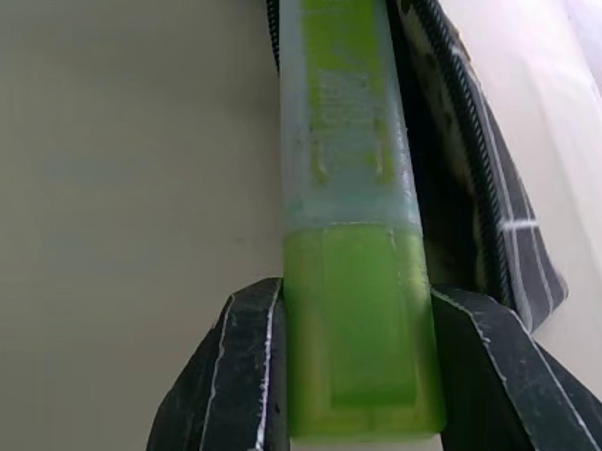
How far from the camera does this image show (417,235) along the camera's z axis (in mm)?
97

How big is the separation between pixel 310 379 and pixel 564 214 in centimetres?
20.5

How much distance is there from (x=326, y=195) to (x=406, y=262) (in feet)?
0.060

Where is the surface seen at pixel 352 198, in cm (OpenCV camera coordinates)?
(0.9, -0.5, 9.9)

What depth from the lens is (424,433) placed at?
0.083m

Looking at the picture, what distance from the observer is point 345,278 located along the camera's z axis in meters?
0.092

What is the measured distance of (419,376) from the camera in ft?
0.276

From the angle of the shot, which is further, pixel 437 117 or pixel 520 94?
pixel 520 94

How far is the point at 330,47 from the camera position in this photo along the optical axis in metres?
0.117

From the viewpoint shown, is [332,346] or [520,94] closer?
[332,346]

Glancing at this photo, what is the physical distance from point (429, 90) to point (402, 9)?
1.9cm

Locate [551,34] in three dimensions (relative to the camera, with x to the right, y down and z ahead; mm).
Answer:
(142, -108, 316)

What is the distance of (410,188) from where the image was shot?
4.01 inches

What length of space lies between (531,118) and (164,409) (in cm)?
25.6

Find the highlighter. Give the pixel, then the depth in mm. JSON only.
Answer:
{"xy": [355, 195], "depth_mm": 99}

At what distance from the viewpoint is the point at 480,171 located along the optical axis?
0.125 metres

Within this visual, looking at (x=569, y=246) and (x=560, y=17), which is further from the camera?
(x=560, y=17)

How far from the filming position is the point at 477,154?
12.6 cm
